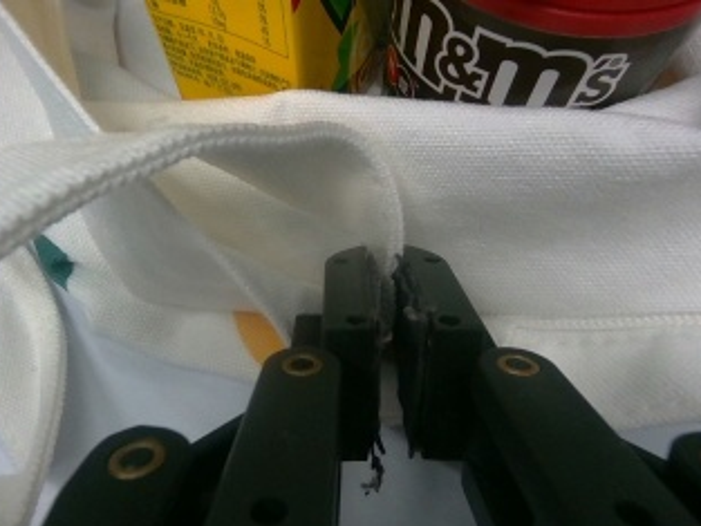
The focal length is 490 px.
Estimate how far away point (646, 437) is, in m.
0.10
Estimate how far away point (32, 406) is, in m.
0.12
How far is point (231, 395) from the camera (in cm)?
11.2
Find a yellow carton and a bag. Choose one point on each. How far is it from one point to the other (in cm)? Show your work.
Yellow carton: at (249, 48), depth ≈ 11.0 cm
Bag: at (612, 218), depth ≈ 10.4 cm
Gap in the image plane ≈ 8.8 cm
Depth gap = 11.0 - 10.4 = 0.6 cm
Straight-line distance = √(gap in the image plane² + depth gap²) = √(8.8² + 0.6²) = 8.8 cm
